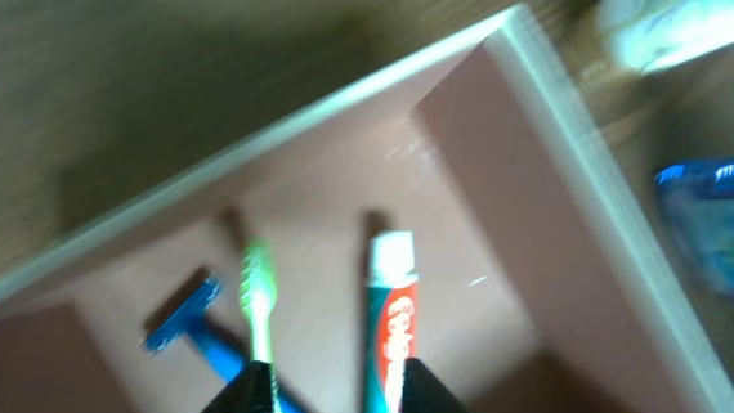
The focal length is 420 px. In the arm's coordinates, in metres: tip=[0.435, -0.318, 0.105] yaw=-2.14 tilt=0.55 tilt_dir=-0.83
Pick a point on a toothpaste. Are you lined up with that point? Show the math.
Toothpaste: pixel (392, 281)
Spot straight below the gripper: (289, 318)
Error right in the image: about 0.045 m
Error up in the image: about 0.019 m
Image right, in the arm's axes = (cos(yaw), sin(yaw)) = (cos(-2.14), sin(-2.14)) = (-0.539, -0.842)
Image up, in the arm's axes = (-sin(yaw), cos(yaw)) = (0.842, -0.539)
Move = error right * image right + error up * image up = 0.045 * (-0.539, -0.842) + 0.019 * (0.842, -0.539) = (-0.008, -0.048) m
New position = tip + move = (0.435, -0.318) + (-0.008, -0.048) = (0.427, -0.366) m
Length of the move = sqrt((-0.008)^2 + (-0.048)^2) = 0.049 m
Lined up (within 0.02 m)? 0.049 >= 0.02, so no
